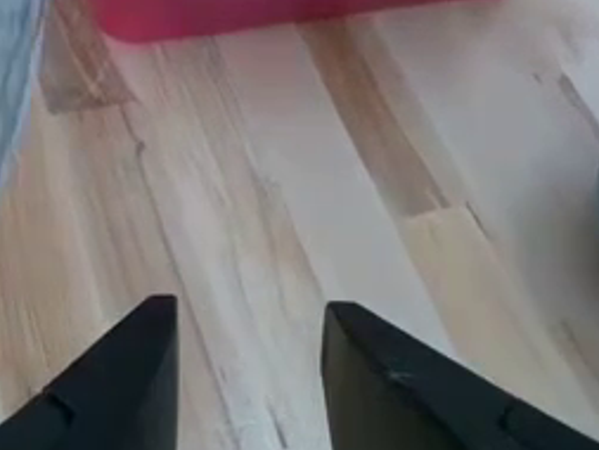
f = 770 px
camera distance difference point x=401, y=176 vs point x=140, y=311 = 26.1 cm
